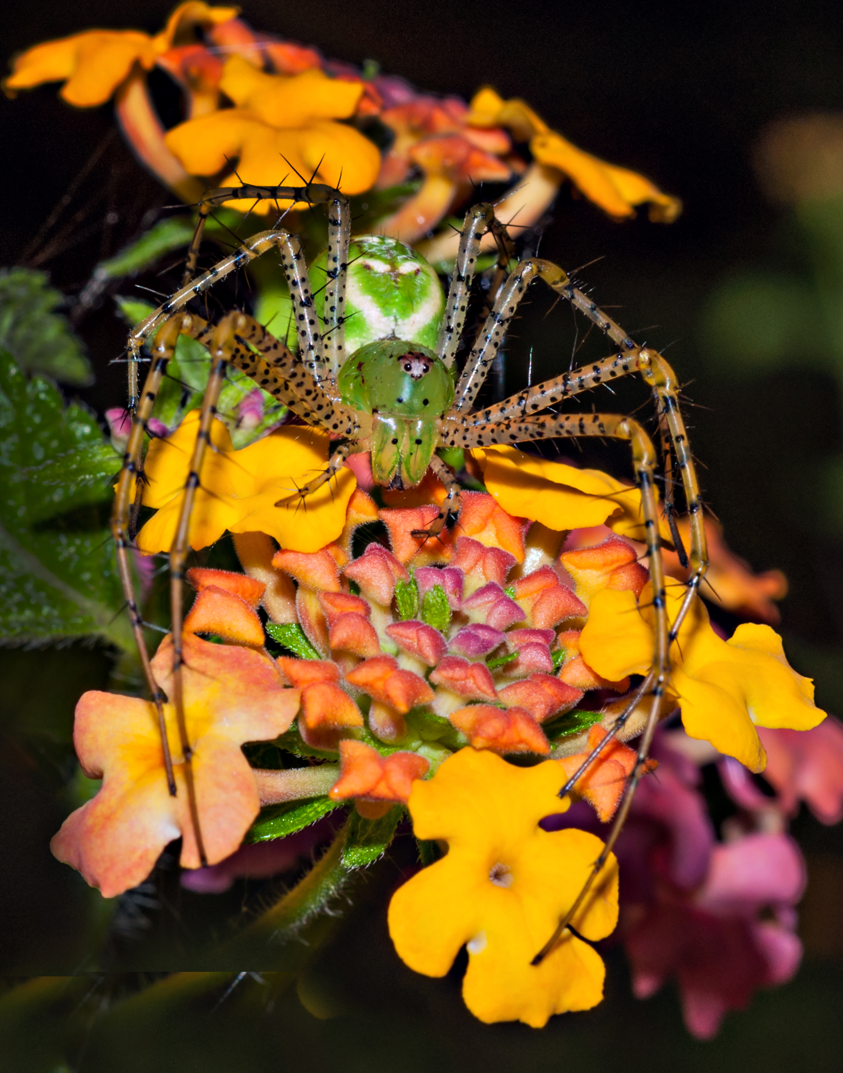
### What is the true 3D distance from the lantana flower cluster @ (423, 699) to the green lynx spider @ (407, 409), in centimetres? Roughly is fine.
2 centimetres

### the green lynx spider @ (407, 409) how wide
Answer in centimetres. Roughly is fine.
3 centimetres

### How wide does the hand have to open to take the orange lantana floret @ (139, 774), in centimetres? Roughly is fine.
1 centimetre

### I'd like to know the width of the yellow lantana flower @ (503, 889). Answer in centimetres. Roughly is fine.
1 centimetre

